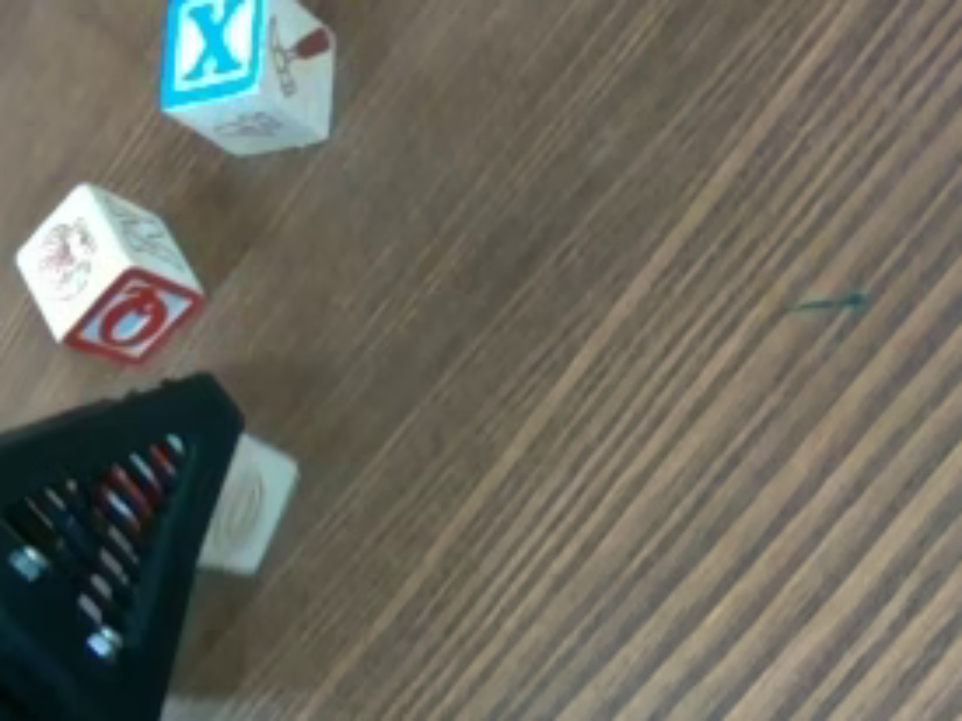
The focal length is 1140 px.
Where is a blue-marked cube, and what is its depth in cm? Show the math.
Position in the image: (246, 89)
Edges: (166, 63), (330, 63)
Span in pixels = 330 - 166 = 164 px
Actual span ≈ 3.9 cm
Distance = focal length · actual span / span in pixels = 1140 · 3.9 / 164 = 27.1 cm
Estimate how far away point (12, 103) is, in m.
0.342
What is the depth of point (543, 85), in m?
0.259
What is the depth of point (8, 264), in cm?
33.6
